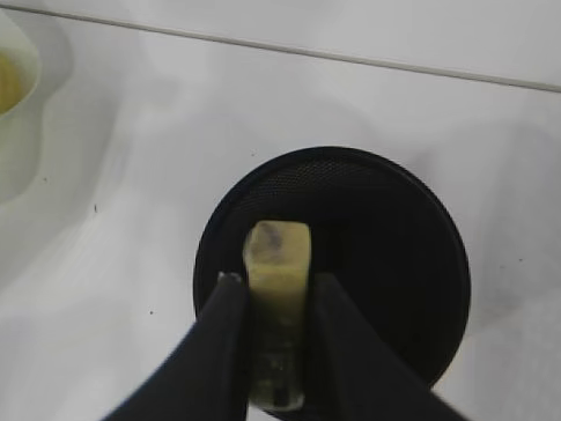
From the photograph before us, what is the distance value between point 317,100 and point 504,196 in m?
0.10

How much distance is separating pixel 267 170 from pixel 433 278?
0.06m

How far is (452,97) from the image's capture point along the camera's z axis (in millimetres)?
290

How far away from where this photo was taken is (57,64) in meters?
0.33

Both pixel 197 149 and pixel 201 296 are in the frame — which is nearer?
pixel 201 296

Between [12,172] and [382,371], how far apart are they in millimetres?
282

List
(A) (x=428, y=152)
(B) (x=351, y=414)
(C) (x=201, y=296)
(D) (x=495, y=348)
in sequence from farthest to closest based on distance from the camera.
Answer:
(A) (x=428, y=152) > (D) (x=495, y=348) > (C) (x=201, y=296) > (B) (x=351, y=414)

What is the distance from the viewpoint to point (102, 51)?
0.33m

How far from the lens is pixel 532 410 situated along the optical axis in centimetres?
24.9

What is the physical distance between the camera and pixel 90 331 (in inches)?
11.15

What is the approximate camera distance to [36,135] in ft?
1.03

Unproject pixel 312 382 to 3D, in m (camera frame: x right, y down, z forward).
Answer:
(0.006, 0.031, 0.106)

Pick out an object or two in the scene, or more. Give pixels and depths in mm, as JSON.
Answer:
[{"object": "pale yellow eraser", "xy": [279, 263], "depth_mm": 108}]

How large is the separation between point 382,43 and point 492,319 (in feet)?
0.50

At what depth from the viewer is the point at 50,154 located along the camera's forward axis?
1.022ft

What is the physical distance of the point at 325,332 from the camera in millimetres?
93

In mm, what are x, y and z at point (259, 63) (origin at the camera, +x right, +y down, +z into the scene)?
(-12, -82, 310)

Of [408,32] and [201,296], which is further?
[408,32]
